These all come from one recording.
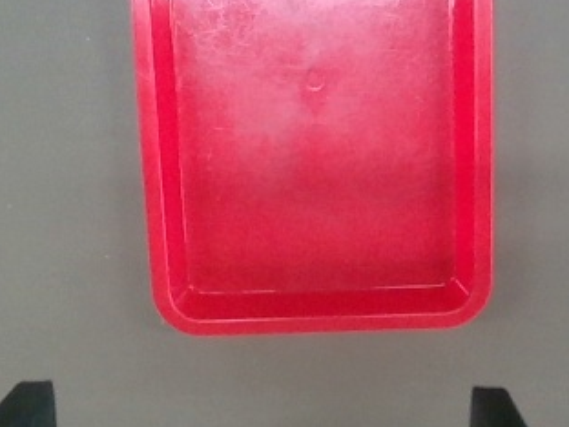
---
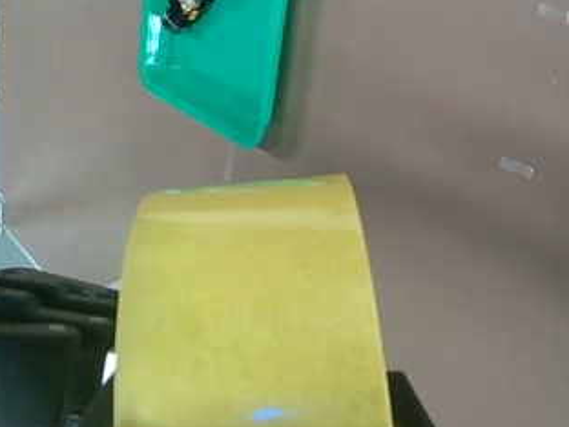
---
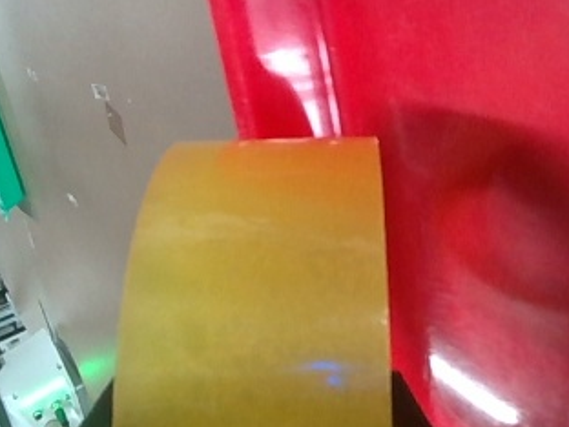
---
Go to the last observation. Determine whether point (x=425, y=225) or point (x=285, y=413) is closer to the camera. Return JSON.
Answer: {"value": "point (x=285, y=413)"}
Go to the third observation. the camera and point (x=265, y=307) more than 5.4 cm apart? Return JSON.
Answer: {"value": true}
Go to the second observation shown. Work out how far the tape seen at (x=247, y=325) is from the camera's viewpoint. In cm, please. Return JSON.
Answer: {"value_cm": 12.6}
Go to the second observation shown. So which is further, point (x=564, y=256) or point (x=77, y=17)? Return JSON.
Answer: {"value": "point (x=77, y=17)"}
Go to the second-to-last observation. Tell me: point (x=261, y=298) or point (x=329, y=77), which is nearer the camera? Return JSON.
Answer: {"value": "point (x=261, y=298)"}
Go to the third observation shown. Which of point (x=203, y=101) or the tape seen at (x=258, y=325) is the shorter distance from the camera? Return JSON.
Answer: {"value": "tape seen at (x=258, y=325)"}
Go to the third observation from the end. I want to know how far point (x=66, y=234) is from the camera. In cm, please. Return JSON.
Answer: {"value_cm": 58.9}
